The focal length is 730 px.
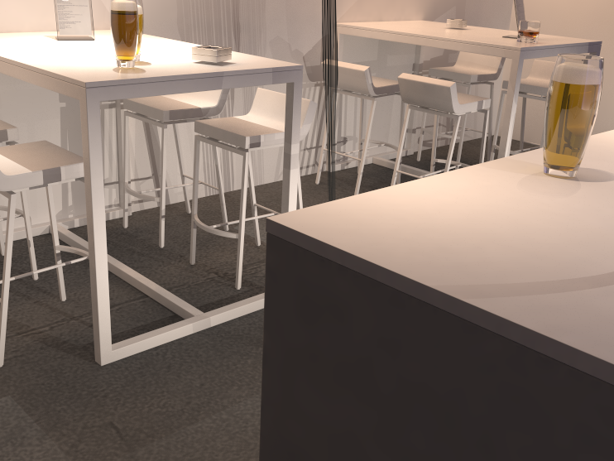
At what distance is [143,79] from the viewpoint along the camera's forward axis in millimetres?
2594

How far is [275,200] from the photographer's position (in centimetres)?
486

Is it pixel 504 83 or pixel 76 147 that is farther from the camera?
pixel 504 83

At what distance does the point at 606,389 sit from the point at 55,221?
2754 mm

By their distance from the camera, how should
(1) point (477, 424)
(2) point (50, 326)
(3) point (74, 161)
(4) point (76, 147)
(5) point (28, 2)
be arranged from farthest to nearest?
(4) point (76, 147)
(5) point (28, 2)
(2) point (50, 326)
(3) point (74, 161)
(1) point (477, 424)

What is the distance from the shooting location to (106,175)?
4.31 meters

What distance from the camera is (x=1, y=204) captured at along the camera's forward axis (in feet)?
12.8

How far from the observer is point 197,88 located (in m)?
2.76

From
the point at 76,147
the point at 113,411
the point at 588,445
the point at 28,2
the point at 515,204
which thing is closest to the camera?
the point at 588,445

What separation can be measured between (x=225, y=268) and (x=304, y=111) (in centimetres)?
90

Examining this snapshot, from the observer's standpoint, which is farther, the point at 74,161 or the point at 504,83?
the point at 504,83

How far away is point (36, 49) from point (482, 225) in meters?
2.53

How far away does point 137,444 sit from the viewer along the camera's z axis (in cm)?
239

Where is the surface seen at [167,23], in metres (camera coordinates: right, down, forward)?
(-0.82, -1.21, 4.30)

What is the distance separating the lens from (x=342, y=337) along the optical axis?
1155mm

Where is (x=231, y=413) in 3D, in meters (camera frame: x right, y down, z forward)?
(-0.27, 0.64, 2.58)

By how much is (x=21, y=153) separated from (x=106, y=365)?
891 millimetres

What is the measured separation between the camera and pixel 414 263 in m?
1.08

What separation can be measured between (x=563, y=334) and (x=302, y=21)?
4418 mm

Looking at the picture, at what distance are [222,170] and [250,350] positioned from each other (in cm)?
213

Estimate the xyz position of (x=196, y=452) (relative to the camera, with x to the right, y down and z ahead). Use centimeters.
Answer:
(-36, 72, 237)

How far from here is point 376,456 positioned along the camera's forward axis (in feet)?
3.79
